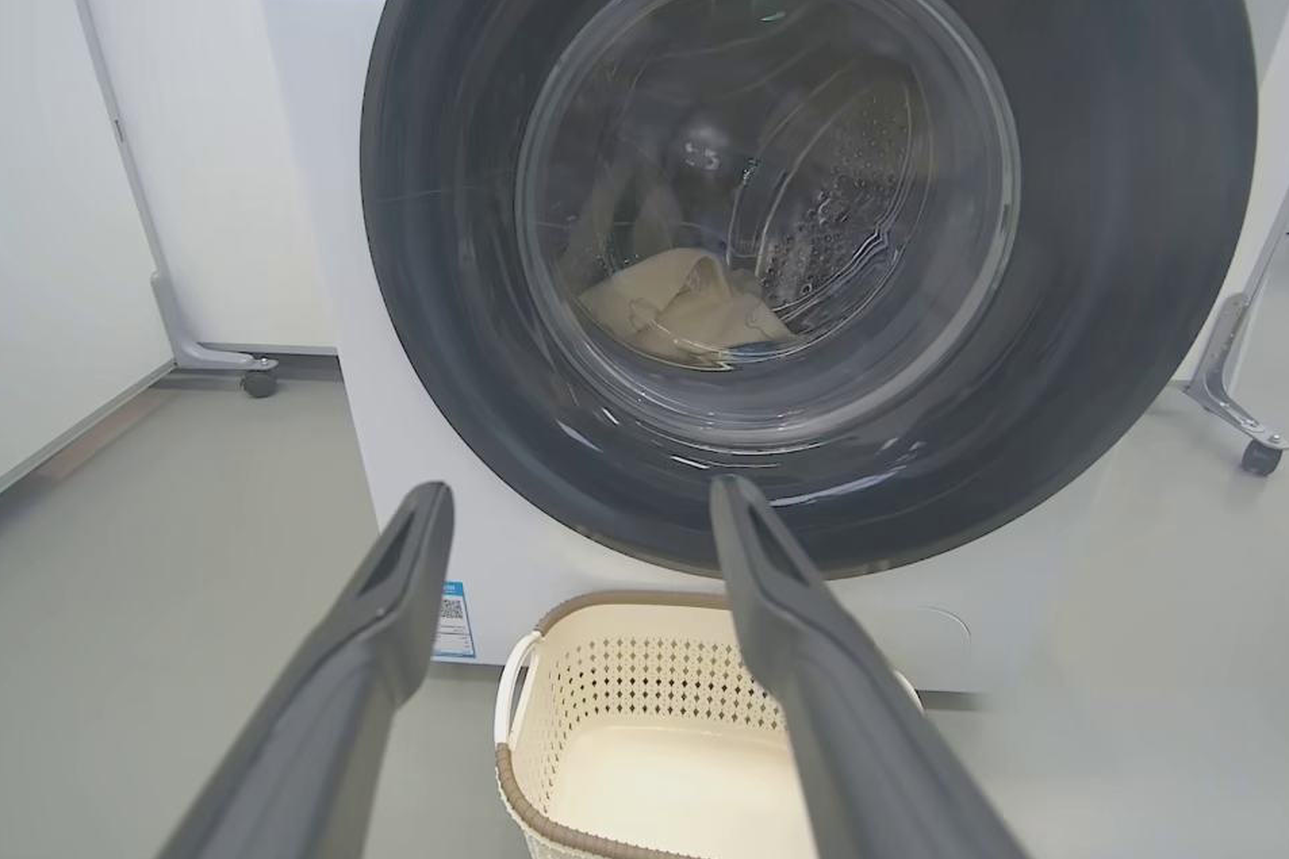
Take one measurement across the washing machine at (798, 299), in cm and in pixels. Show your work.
True size ~ 55.6 cm
Opposite edges: (330, 299), (1213, 299)
Size in pixels = 1213 - 330 = 883 px
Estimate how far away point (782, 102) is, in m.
0.451
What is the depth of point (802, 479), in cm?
49.6
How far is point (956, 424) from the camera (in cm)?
45.1
